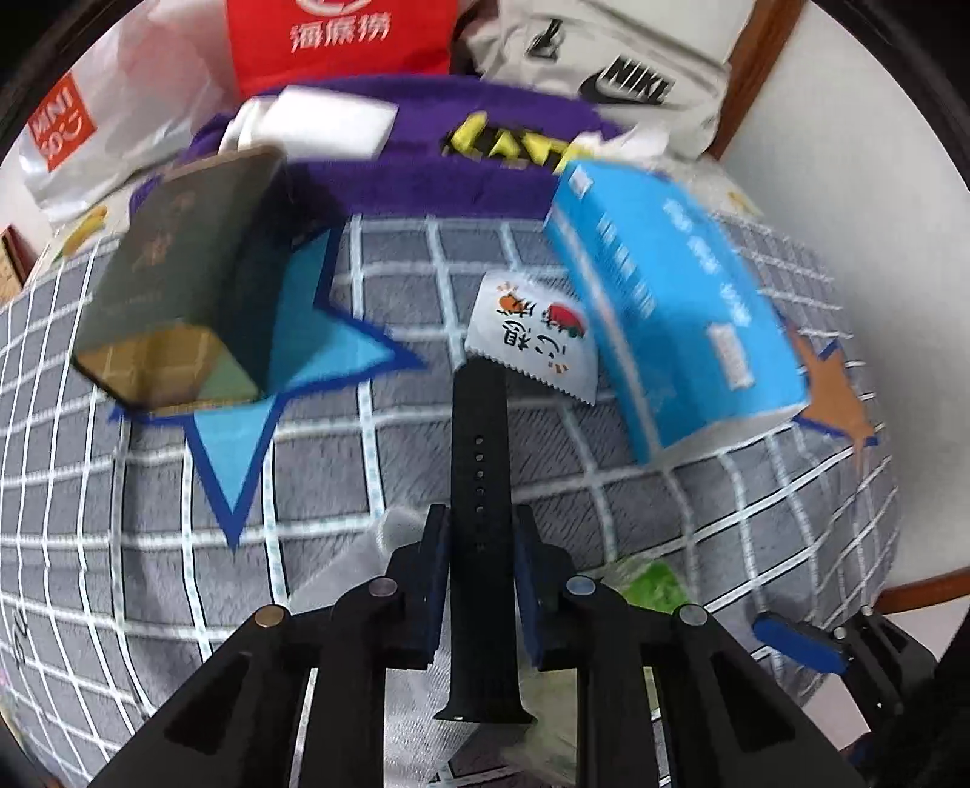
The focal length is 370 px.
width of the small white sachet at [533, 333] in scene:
6 centimetres
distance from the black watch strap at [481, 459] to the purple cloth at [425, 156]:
16 centimetres
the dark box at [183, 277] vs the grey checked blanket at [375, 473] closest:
the dark box
